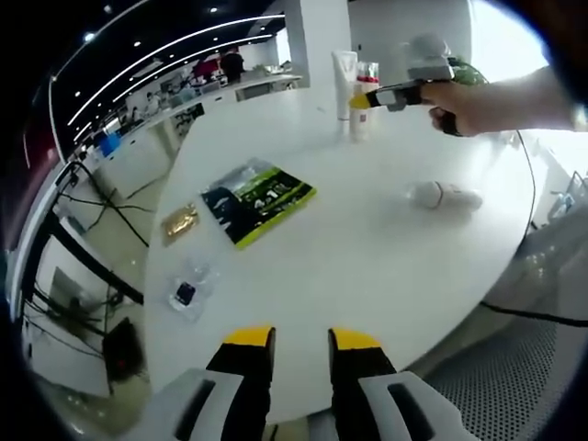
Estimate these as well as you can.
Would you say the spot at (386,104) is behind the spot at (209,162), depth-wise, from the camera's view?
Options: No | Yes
No
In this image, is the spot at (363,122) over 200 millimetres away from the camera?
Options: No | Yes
Yes
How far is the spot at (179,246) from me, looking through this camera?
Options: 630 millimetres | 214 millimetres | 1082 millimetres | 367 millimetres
214 millimetres
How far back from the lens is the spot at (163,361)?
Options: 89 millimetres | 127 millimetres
127 millimetres
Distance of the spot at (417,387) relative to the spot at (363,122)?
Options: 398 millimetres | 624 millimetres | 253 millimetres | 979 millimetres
398 millimetres
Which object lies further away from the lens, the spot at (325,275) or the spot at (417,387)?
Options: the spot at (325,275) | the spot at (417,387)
the spot at (325,275)
